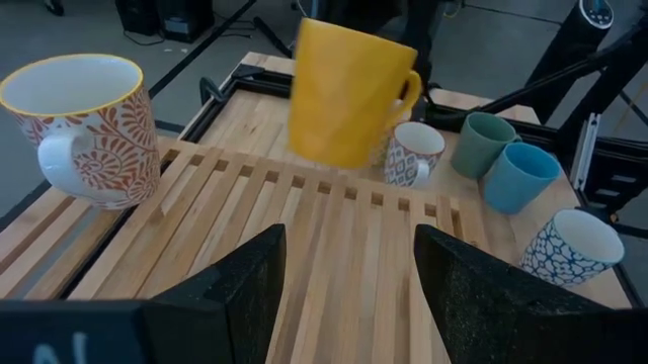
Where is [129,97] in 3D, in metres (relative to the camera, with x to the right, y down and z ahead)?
(-0.136, -0.060, 0.224)

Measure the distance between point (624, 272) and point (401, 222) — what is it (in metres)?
0.46

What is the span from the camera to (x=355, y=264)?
10.63 inches

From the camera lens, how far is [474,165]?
0.60 m

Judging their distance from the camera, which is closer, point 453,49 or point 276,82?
point 276,82

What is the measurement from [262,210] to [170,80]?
2214 mm

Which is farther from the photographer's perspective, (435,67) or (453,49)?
(453,49)

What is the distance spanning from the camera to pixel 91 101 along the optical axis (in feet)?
0.85

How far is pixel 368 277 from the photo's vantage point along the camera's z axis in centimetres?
28.5

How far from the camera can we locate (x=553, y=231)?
0.42 meters

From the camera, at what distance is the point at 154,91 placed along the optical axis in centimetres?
205.7

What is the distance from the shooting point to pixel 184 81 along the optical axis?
2184mm

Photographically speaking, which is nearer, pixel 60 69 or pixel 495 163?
pixel 60 69

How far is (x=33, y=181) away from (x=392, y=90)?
189.8 cm

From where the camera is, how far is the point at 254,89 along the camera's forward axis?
0.73 metres

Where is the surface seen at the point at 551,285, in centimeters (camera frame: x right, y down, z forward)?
(4.6, 2.1, 6.6)

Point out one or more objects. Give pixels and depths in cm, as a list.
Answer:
- yellow mug (344, 91): 22.1 cm

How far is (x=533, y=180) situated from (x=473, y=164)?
11.2 centimetres
